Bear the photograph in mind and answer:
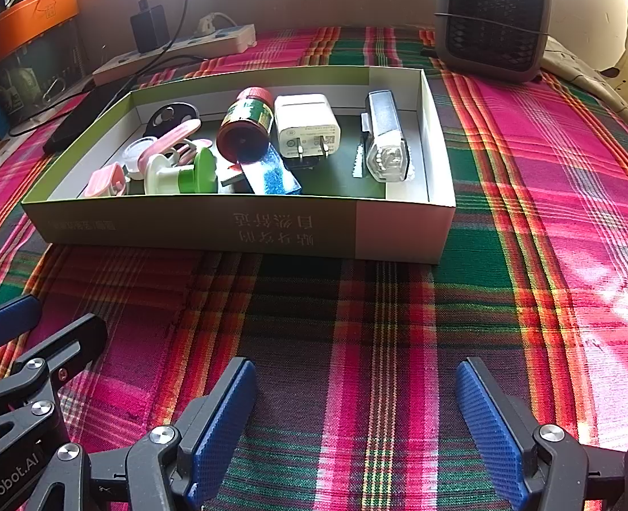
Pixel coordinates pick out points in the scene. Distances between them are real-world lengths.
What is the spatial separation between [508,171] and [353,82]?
12.3 cm

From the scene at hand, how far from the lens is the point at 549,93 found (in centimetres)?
28.5

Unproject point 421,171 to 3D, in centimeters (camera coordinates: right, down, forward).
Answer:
(6.0, -4.8, 18.9)

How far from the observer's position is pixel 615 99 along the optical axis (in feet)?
0.932

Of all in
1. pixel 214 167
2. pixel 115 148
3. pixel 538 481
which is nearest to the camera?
pixel 538 481

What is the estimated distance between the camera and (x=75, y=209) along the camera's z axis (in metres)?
0.154

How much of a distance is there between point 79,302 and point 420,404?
6.67 inches

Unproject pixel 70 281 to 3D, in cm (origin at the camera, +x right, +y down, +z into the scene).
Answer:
(-14.0, 1.2, 16.4)

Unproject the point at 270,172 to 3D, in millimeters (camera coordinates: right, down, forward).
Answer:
(-22, -42, 173)

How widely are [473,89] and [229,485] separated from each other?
33.6 cm

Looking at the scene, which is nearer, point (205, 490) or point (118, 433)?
point (205, 490)

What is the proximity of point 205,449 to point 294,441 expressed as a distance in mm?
44

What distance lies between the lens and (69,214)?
0.158 metres

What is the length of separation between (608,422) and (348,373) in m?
0.108

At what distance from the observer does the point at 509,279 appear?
0.453ft

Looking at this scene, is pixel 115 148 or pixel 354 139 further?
pixel 115 148

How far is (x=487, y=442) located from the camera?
77 millimetres

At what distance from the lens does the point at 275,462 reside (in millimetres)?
102

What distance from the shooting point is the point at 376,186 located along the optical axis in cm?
18.3

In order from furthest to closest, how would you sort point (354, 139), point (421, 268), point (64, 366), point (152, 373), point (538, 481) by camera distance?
point (354, 139) → point (421, 268) → point (152, 373) → point (64, 366) → point (538, 481)

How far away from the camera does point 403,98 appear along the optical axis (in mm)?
229

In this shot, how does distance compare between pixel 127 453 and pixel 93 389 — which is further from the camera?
pixel 93 389

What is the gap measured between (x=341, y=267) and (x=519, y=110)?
23.4 centimetres
